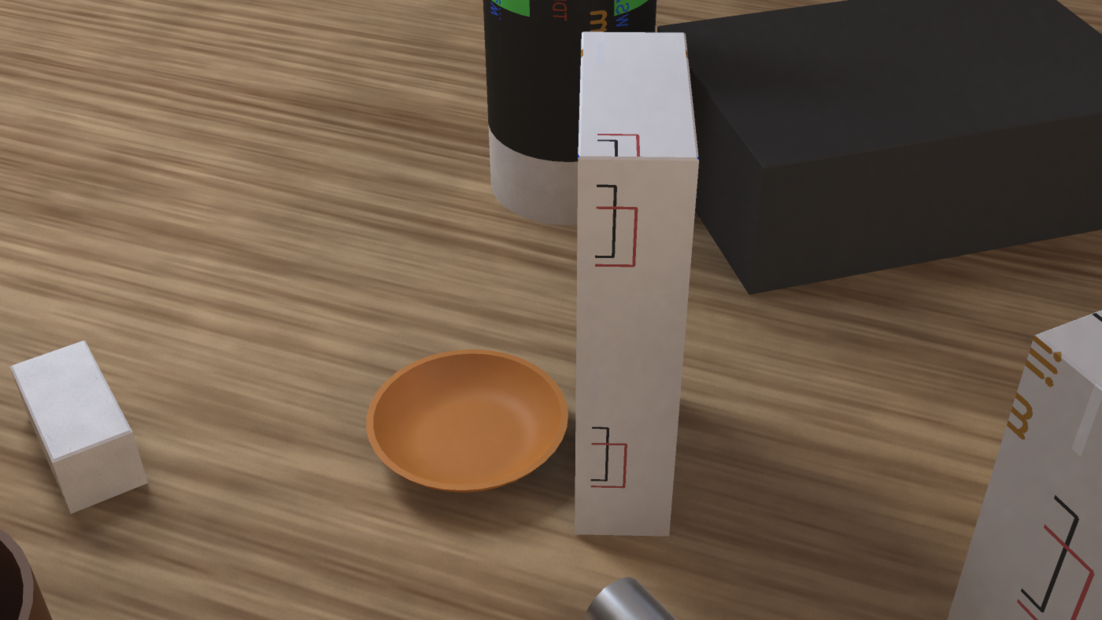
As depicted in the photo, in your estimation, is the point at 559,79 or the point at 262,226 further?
the point at 262,226

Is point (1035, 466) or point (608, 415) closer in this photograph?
point (1035, 466)

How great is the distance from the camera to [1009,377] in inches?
23.17

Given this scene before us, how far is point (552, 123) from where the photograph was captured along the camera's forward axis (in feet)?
2.116

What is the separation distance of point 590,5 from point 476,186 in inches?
5.72

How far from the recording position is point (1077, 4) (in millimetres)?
884

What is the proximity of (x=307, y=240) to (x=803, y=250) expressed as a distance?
0.257m

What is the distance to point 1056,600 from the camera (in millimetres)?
360

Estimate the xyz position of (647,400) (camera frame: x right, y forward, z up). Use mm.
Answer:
(35, 468, -33)

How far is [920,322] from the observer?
24.37 inches

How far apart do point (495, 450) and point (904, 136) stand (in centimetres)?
24.7

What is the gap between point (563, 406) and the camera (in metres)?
0.550

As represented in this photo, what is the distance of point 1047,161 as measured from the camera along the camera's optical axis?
635mm

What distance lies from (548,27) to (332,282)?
16.7 cm

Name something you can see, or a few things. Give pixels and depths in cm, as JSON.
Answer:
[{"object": "bowl", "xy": [467, 420], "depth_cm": 56.3}]

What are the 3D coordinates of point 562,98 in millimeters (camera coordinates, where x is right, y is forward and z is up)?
(6, 635, 105)

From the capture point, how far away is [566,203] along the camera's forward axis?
26.56 inches

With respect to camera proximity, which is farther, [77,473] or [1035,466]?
[77,473]
